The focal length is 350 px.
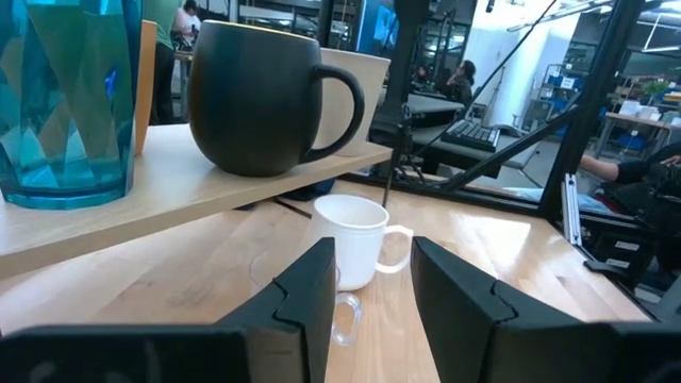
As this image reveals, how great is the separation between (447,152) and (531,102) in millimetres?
3740

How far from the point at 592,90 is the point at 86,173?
81.1cm

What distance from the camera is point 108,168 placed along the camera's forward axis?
19.2cm

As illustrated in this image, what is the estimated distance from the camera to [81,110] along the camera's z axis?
173 millimetres

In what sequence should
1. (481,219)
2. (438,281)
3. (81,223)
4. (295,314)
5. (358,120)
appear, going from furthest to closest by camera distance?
(481,219) → (358,120) → (81,223) → (438,281) → (295,314)

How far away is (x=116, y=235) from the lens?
17.9 cm

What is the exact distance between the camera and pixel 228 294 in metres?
0.37

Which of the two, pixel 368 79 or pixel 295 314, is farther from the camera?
pixel 368 79

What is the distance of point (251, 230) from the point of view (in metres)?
0.51

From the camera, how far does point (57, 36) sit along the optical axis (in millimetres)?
157

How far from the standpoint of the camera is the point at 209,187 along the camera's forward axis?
0.795 ft

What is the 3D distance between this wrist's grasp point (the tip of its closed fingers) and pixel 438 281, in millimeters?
30

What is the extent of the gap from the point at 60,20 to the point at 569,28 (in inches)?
189.51

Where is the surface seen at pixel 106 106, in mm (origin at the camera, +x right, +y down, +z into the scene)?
(-125, -47, 181)

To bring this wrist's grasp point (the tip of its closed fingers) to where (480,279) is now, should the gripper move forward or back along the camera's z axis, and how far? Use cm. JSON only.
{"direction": "back", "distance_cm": 3.4}

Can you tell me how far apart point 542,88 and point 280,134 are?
4548 millimetres

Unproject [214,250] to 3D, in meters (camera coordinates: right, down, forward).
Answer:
(-0.164, 0.070, 0.439)

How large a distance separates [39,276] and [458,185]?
0.72 m

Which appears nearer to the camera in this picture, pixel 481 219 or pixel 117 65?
pixel 117 65

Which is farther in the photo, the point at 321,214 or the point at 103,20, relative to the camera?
the point at 321,214

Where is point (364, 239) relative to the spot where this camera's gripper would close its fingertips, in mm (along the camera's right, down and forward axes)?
(13, 28, 259)

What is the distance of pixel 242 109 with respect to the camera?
23.2 cm

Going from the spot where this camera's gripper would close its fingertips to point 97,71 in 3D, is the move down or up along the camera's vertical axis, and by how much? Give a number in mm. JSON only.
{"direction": "up", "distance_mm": 82}

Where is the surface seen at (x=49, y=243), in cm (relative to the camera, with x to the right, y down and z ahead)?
(-13.4, 2.2, 15.6)

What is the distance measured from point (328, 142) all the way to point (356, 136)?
0.140 ft

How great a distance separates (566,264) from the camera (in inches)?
22.15

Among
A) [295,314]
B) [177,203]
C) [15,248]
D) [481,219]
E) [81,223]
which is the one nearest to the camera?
[295,314]
